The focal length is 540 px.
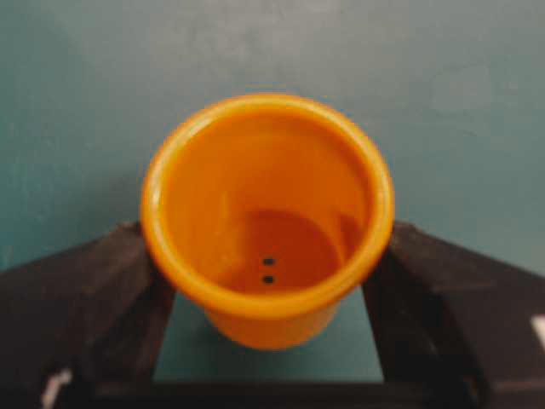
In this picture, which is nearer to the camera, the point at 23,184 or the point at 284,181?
the point at 284,181

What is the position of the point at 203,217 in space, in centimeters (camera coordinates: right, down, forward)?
(-1.7, 0.5, 15.3)

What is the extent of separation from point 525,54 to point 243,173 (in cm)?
14.5

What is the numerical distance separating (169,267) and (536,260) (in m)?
0.138

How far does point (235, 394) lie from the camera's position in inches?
2.99

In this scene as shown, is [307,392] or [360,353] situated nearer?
[307,392]

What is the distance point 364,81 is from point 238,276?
0.104 metres

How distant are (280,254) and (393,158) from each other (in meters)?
0.067

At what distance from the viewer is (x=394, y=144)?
208mm

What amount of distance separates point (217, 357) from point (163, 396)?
0.104 metres

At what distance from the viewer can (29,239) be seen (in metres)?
0.197

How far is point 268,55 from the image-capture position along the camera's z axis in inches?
8.97

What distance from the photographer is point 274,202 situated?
161 mm

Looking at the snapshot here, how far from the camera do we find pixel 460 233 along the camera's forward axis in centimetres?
19.3

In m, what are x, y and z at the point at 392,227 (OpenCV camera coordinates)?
(0.028, 0.006, 0.119)

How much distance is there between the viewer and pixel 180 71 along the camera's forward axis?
0.226m

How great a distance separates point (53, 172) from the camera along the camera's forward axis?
0.208m

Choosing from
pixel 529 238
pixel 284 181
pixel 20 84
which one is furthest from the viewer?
pixel 20 84

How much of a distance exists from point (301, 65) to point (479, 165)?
82 mm

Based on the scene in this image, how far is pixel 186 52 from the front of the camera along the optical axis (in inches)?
9.03

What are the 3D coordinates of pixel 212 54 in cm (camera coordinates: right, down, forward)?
(-2.1, -6.1, 22.9)

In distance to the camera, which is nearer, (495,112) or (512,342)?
(512,342)

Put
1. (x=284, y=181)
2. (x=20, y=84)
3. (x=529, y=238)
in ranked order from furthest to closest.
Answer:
(x=20, y=84) > (x=529, y=238) > (x=284, y=181)
